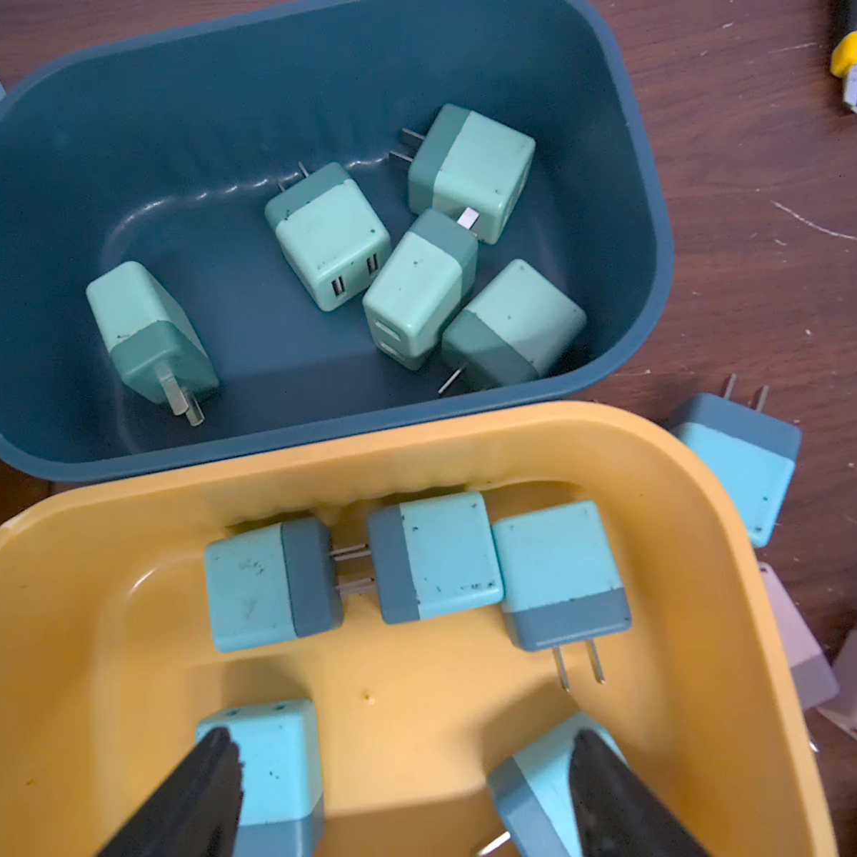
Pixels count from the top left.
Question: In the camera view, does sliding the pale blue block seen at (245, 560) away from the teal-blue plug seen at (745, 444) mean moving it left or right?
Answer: left

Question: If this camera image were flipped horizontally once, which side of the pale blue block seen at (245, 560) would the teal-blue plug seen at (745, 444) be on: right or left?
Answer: left

